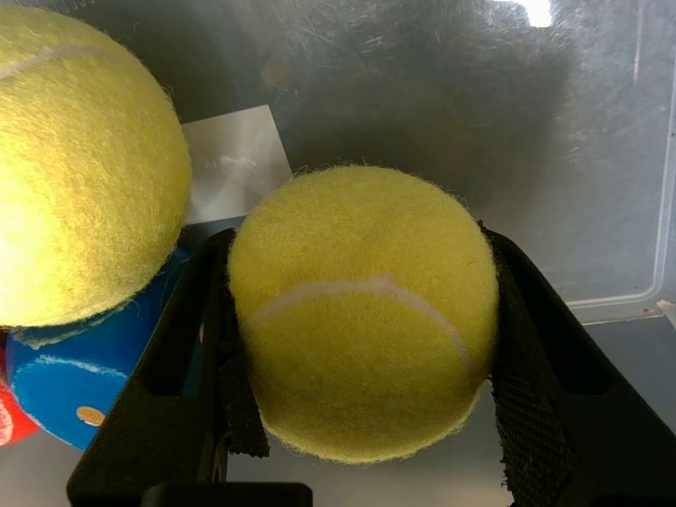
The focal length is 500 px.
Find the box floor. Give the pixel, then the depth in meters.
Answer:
(582, 176), 0.143 m
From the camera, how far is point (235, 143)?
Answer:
0.142 m
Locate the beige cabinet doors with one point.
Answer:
not in frame
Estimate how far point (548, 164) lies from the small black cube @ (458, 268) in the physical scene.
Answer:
no small black cube in this image
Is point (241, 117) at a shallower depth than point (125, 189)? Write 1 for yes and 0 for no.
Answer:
0
